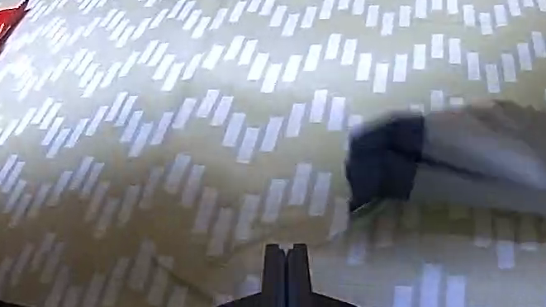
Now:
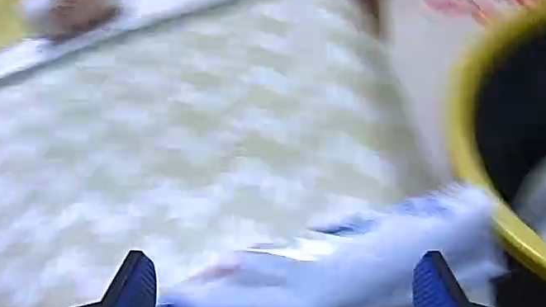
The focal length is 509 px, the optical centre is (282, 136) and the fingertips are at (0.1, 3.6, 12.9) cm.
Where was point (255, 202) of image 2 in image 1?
[450, 76]
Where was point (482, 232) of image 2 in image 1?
out of view
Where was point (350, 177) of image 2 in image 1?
out of view
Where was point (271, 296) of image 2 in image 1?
[512, 147]
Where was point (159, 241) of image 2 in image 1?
[332, 98]
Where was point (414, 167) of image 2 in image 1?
out of view
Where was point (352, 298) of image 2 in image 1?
out of view
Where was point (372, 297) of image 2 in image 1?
out of view
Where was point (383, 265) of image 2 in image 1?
out of view
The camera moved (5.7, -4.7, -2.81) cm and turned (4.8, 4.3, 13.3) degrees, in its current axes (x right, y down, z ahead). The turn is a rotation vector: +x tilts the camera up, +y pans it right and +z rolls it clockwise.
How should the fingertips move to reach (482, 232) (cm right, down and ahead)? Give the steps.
In image 1: out of view, so can't triangulate
Depth ~ 16.4 cm
Right of the camera ~ 6.9 cm
Down from the camera ~ 3.3 cm
Offset = (right, down, depth) - fingertips = (6.9, 3.3, 16.4) - (0.1, 3.6, 12.9) = (6.8, -0.3, 3.5) cm
Between the fingers? no
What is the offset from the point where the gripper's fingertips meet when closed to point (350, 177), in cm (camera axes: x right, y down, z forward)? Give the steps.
In image 1: out of view, so can't triangulate
Depth ~ 21.0 cm
Right of the camera = (x - centre x) * depth / focal length = (350 - 282) * 21.0 / 509 = 2.8 cm
Down from the camera = (y - centre y) * depth / focal length = (177 - 136) * 21.0 / 509 = 1.7 cm
Offset = (right, down, depth) - fingertips = (2.8, 1.7, 21.0) - (0.1, 3.6, 12.9) = (2.7, -1.9, 8.1) cm
Between the fingers? no
